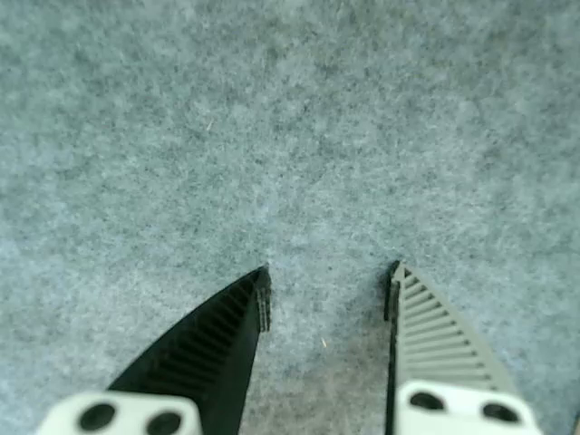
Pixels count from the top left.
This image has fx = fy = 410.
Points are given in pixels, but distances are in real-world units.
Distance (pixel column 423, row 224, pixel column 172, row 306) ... 99 mm
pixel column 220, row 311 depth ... 113 mm
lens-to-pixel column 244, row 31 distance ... 134 mm
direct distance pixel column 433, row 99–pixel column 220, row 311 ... 97 mm
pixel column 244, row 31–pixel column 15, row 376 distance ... 161 mm
